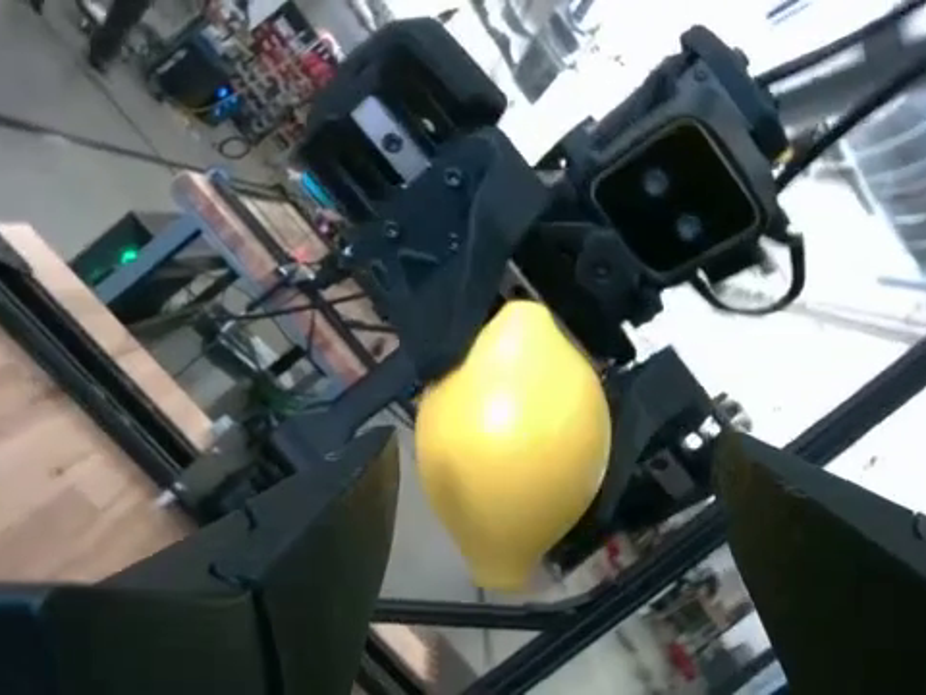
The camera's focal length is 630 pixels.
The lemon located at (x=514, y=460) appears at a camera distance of 128 mm.
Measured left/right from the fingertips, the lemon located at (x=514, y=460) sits 6 mm left.
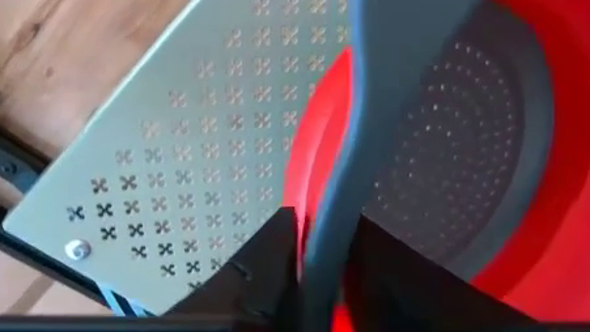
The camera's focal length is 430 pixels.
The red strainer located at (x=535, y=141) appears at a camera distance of 173 mm.
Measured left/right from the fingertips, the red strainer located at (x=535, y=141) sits 97 mm right.
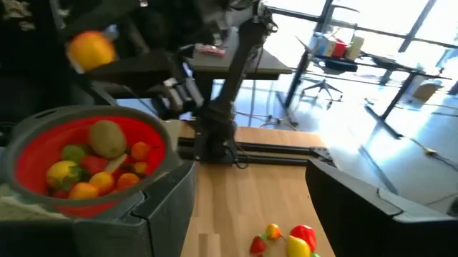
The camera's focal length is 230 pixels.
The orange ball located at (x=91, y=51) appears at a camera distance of 179 mm.
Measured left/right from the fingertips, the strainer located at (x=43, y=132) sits 287 mm left.
